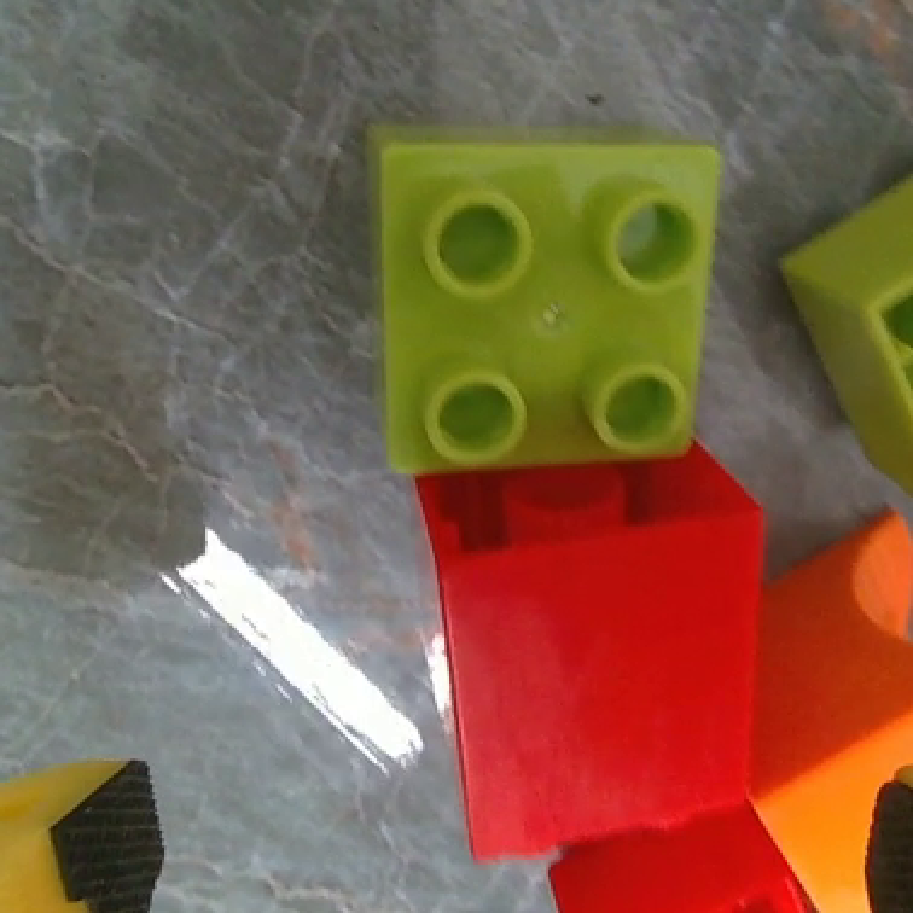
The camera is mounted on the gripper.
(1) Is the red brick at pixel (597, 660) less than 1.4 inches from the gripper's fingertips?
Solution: Yes.
